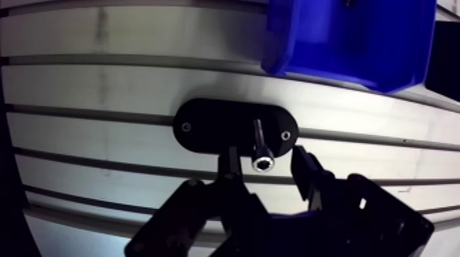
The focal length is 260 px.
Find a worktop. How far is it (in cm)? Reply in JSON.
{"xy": [103, 89], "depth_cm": 20.8}
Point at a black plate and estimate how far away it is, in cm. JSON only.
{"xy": [205, 126], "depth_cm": 20.9}
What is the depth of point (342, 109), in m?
0.22
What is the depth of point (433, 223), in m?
0.28
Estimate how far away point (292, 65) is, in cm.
16.9
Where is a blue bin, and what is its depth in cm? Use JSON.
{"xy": [341, 42], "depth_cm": 19.3}
